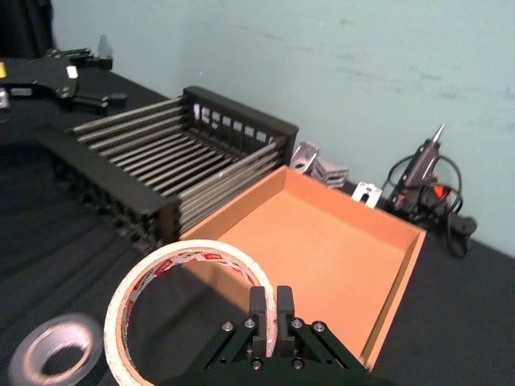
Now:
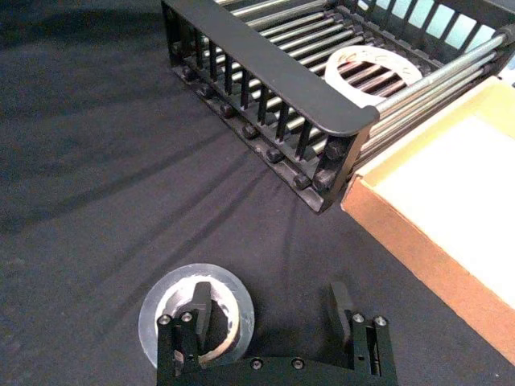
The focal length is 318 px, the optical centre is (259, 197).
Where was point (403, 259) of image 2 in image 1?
[222, 290]
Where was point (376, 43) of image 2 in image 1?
[217, 151]
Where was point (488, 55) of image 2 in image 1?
[271, 154]
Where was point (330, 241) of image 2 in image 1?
[171, 288]
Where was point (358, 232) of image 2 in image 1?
[192, 278]
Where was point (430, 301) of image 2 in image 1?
[239, 314]
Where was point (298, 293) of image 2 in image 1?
[145, 325]
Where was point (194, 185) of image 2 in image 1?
[69, 266]
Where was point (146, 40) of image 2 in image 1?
[37, 165]
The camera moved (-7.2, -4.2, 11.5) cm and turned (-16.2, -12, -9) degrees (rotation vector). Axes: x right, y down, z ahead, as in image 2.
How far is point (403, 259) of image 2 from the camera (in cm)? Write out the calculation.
In image 1: (222, 290)
Lens distortion: small
Corrected for the turn = (222, 290) rotated by (16.2, 12, 9) degrees = (283, 196)
Parallax in x = 283 - 403 = -120 px
Pixels from centre = 283 - 259 = 24 px
Depth = (focal length * move right - pixels from centre * move ahead) / parallax = (318 * (-7.2) - 24 * 11.5) / (-120) = (-2289.6 - 276) / (-120) = -2565.6 / (-120) = 21.4 cm
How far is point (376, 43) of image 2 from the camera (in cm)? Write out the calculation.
In image 1: (217, 151)
Lens distortion: small
Corrected for the turn = (217, 151) rotated by (16.2, 12, 9) degrees = (299, 52)
Parallax in x = 299 - 376 = -77 px
Pixels from centre = 299 - 259 = 40 px
Depth = (focal length * move right - pixels from centre * move ahead) / parallax = (318 * (-7.2) - 40 * 11.5) / (-77) = (-2289.6 - 460) / (-77) = -2749.6 / (-77) = 35.7 cm
